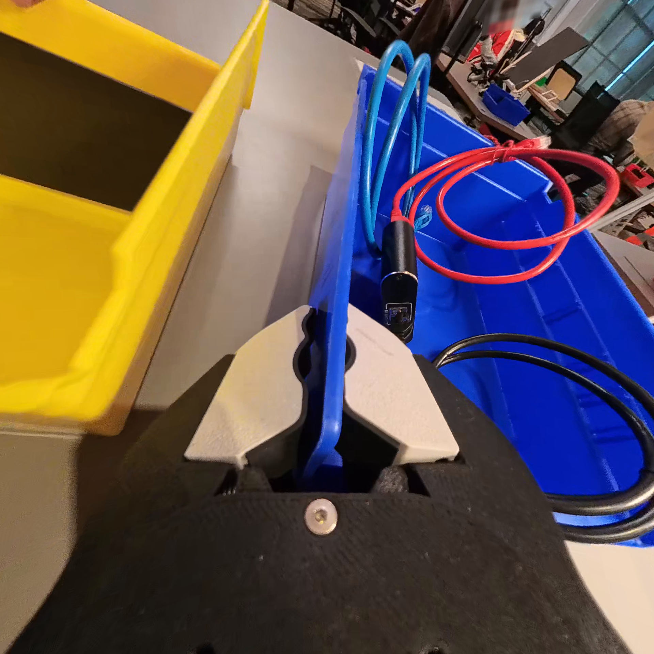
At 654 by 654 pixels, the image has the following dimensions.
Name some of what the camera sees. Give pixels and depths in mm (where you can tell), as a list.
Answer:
- black switch [400,269]: 164 mm
- table [283,141]: 307 mm
- blue bin [530,354]

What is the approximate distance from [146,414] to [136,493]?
94 millimetres

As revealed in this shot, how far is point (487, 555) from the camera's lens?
4.5 cm

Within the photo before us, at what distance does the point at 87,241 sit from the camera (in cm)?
16.5

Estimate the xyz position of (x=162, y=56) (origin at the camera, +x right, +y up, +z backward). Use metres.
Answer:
(-0.126, 0.207, -0.210)

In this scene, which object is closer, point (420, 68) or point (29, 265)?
point (29, 265)

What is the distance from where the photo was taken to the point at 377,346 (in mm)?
98

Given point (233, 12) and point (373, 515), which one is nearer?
point (373, 515)

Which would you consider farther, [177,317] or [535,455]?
[535,455]

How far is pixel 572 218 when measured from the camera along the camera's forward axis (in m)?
0.209

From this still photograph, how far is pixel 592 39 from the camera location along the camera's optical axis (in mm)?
4794

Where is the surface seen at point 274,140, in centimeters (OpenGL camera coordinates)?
(-5.8, 20.5, -30.2)

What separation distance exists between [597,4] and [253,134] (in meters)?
8.259

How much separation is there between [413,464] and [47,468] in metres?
0.148

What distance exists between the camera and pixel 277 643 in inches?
1.46

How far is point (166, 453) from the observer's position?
0.064 metres

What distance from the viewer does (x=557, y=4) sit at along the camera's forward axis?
492.2cm

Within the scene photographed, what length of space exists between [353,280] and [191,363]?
0.442ft
